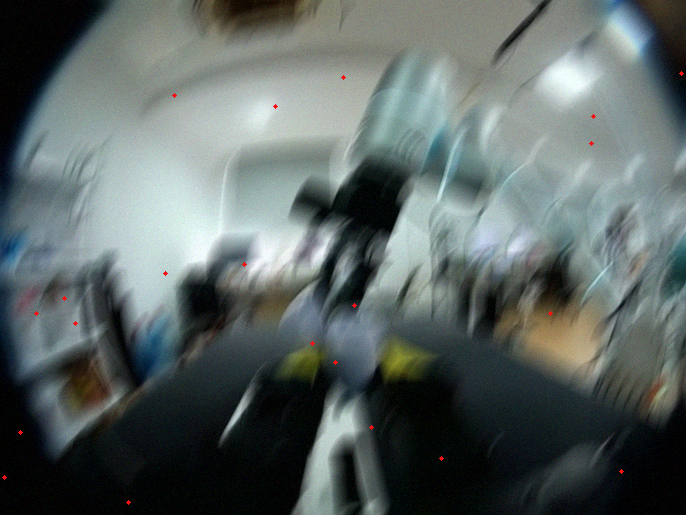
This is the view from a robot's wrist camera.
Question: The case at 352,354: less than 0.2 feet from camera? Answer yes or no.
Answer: no

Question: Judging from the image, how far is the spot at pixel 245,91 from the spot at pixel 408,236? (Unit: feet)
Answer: roughly 8.5 feet

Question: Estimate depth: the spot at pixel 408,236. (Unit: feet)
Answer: roughly 9.7 feet

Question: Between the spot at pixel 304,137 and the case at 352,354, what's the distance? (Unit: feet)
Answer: roughly 9.8 feet

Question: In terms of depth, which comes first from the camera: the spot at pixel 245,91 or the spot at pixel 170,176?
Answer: the spot at pixel 245,91

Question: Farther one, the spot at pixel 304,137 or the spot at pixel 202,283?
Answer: the spot at pixel 304,137

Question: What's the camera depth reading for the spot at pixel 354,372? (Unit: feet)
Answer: roughly 0.3 feet

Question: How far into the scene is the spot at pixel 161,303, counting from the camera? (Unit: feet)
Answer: roughly 5.5 feet

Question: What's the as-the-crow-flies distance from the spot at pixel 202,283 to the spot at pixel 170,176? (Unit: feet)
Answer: roughly 4.3 feet

